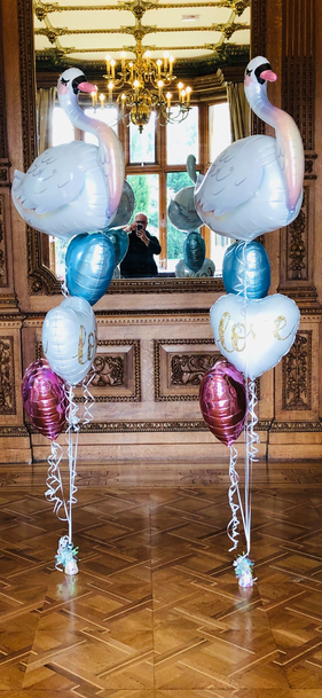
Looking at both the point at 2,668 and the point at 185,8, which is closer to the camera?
the point at 2,668

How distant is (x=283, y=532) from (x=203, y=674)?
129cm

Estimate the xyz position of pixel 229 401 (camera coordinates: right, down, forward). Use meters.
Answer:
(0.27, 0.20, 3.24)

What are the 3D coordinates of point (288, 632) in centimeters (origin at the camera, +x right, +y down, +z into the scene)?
(44, 98, 288)

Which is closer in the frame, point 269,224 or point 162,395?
point 269,224

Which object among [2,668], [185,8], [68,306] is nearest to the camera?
[2,668]

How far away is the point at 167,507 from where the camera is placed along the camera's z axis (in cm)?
419

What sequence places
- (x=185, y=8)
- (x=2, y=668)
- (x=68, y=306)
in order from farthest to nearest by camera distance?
(x=185, y=8) > (x=68, y=306) > (x=2, y=668)

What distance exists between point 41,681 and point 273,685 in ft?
2.34

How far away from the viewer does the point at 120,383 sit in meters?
5.08

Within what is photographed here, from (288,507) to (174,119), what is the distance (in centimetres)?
227

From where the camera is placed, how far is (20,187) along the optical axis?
10.7 feet

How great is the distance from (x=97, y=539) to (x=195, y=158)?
227 centimetres

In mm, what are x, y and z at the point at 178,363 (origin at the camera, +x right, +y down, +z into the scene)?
(104, 90, 5058)

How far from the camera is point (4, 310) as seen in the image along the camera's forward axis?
496cm

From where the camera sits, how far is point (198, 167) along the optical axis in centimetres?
483

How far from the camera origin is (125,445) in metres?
5.07

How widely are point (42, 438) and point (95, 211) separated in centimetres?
227

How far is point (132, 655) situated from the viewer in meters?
2.75

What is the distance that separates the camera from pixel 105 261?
10.7 feet

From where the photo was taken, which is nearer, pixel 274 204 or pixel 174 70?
pixel 274 204

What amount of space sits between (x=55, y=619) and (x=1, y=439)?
2150 mm

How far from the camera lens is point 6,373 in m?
5.02
